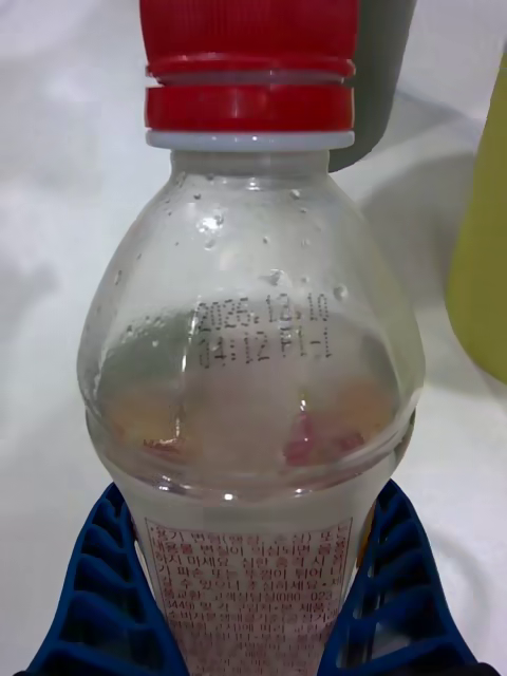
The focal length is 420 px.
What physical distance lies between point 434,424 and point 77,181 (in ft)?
1.469

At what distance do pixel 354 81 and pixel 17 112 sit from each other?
0.467m

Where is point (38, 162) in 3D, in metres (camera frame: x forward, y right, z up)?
(0.500, -0.256, 0.218)

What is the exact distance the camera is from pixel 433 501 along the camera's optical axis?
28.7cm

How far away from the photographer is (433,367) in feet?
1.047

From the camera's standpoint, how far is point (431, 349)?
0.325 meters

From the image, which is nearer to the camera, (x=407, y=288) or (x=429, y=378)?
(x=429, y=378)

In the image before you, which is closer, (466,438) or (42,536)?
(466,438)

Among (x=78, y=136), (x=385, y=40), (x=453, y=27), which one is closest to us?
(x=385, y=40)

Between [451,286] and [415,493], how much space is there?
153mm

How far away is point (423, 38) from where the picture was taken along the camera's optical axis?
17.46 inches

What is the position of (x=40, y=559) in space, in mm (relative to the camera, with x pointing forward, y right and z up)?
(322, -163, -171)

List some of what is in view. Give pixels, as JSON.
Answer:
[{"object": "bottle", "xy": [255, 349]}]

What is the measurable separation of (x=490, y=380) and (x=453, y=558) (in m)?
0.128

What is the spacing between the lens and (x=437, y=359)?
1.052 feet

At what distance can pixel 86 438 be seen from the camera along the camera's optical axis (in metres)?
0.353

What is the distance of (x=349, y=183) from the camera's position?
396 millimetres

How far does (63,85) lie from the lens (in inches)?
21.60
